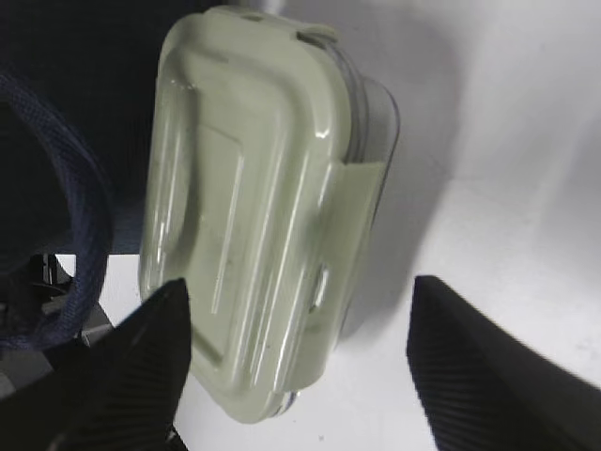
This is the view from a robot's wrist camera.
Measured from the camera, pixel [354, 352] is 21 cm away.
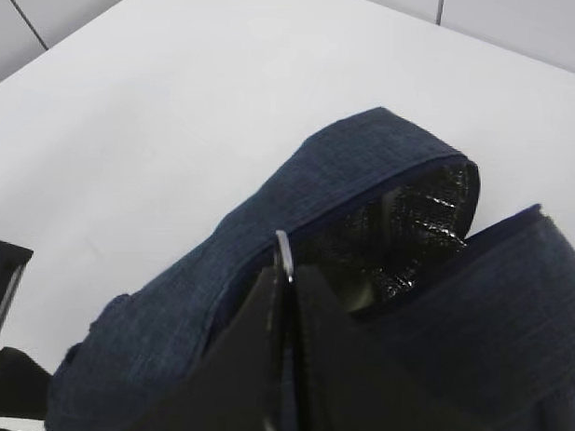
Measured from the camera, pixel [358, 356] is 8 cm away.
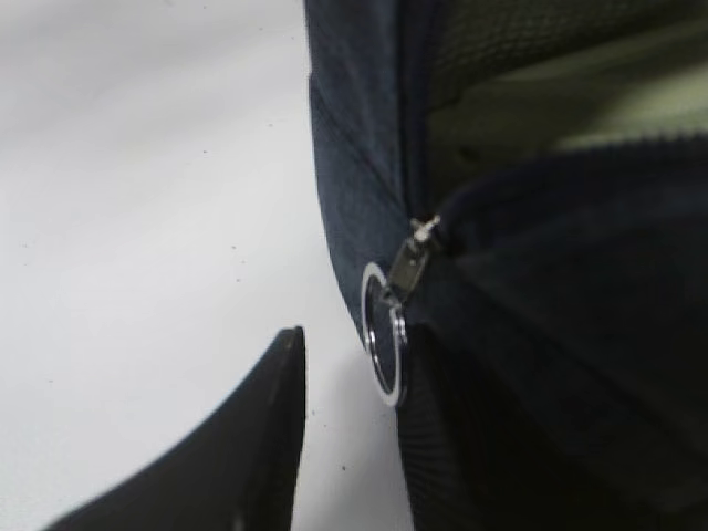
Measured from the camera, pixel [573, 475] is 7 cm away.
